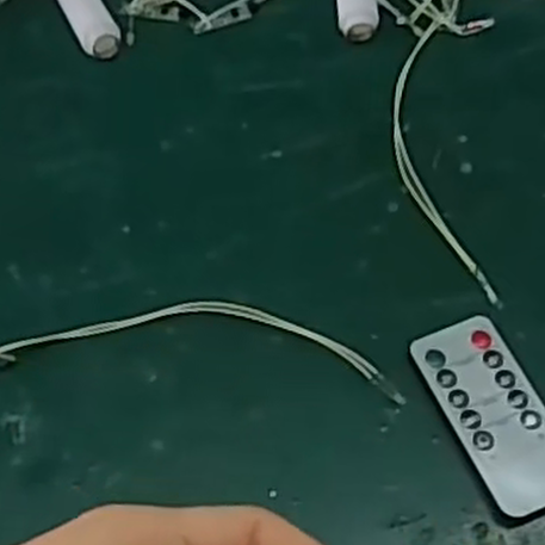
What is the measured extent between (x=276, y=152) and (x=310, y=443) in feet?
0.491

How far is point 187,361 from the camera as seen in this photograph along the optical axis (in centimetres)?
38.7

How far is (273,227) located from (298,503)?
0.432 feet

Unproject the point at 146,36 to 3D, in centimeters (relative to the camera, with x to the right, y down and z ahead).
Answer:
(-6.5, -12.0, 49.0)

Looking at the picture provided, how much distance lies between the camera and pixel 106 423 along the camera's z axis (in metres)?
0.374

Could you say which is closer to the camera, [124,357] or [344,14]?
[124,357]

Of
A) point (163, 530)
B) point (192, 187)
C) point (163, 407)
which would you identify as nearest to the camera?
point (163, 530)

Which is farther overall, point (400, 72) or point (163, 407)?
point (400, 72)

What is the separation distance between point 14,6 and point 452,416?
30.7 centimetres

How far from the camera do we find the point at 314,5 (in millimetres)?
497

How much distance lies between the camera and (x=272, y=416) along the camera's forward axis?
37.5 centimetres

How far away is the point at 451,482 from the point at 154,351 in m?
0.133

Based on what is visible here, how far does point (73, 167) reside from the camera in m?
0.447

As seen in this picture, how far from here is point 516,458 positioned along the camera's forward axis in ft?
1.174

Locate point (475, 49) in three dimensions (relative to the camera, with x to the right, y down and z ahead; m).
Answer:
(0.102, -0.112, 0.481)

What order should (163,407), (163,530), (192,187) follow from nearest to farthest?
(163,530)
(163,407)
(192,187)

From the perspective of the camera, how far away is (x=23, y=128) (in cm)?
45.8

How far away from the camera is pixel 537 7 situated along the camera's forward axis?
19.68 inches

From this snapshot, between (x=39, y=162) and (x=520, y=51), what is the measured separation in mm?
244

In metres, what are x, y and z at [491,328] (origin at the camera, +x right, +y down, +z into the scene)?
(0.092, 0.024, 0.390)

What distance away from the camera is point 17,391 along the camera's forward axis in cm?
38.1

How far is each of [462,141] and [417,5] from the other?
8.8 centimetres

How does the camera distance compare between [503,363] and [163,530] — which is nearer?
[163,530]
